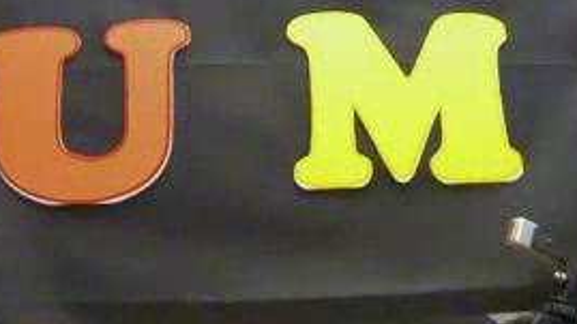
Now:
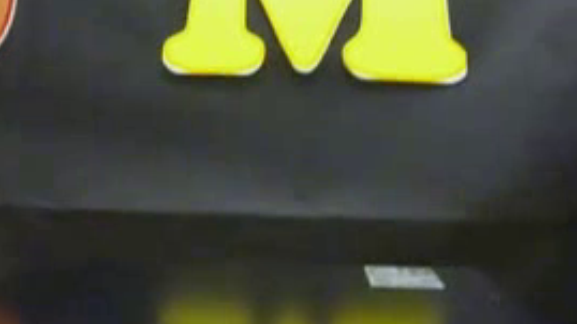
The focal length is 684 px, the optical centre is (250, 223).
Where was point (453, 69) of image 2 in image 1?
[513, 170]
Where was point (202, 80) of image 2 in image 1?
[326, 193]
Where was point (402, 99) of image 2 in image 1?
[477, 197]
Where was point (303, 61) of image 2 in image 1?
[401, 173]
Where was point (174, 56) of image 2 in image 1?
[304, 176]
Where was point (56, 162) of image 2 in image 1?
[218, 261]
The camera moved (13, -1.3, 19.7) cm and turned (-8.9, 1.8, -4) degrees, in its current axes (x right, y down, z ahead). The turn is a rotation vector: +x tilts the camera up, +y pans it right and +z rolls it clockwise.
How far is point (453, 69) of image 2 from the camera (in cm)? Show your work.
In image 1: (513, 170)
Lens distortion: too large to triangulate
Estimated depth ≈ 67.5 cm
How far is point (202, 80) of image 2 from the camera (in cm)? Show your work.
In image 1: (326, 193)
Lens distortion: too large to triangulate
Estimated depth ≈ 66.8 cm
